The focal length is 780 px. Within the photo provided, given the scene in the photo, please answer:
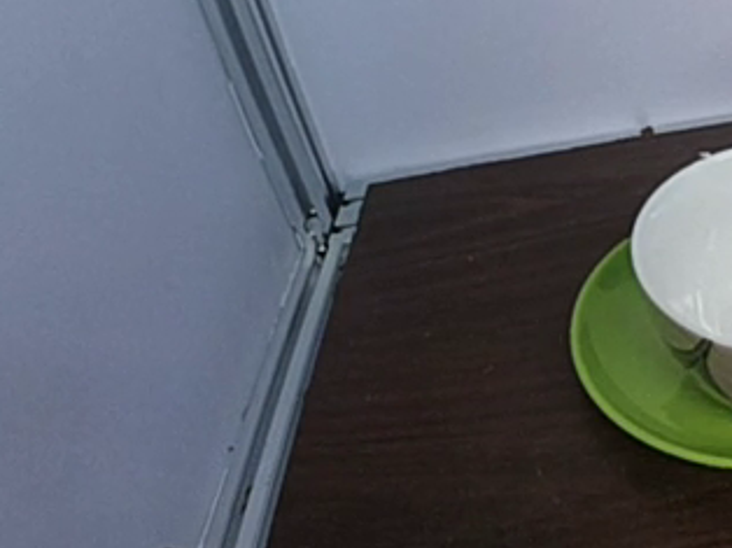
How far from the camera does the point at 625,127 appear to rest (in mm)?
466

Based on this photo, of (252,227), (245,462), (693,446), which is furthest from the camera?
(252,227)

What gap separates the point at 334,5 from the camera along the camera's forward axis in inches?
17.96

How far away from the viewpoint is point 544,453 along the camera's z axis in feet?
0.94

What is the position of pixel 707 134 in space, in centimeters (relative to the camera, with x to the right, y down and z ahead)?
(20.0, -8.2, 42.5)

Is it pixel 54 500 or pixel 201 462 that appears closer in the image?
pixel 54 500

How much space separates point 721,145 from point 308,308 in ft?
0.83

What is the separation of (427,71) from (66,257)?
0.848ft

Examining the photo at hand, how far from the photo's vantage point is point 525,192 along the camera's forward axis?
1.406 feet

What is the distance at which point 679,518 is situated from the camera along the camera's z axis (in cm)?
24.2

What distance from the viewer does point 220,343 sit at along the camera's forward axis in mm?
407

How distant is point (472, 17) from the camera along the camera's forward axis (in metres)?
0.44

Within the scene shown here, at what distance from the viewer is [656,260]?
0.26 m

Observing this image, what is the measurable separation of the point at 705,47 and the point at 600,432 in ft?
0.87

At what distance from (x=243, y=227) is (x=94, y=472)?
0.643 feet

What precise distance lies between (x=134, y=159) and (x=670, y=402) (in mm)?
259

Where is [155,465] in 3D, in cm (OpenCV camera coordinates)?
(-9.4, 8.3, 33.2)

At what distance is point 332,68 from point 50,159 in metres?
0.23

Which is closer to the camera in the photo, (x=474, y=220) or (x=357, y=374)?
(x=357, y=374)

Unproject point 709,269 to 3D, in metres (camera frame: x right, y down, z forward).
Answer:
(0.130, 0.000, 0.278)

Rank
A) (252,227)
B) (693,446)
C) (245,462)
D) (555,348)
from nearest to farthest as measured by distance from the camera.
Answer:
(693,446) < (555,348) < (245,462) < (252,227)

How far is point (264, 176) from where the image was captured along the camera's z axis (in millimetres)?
493

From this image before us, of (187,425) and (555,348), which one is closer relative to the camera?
(555,348)
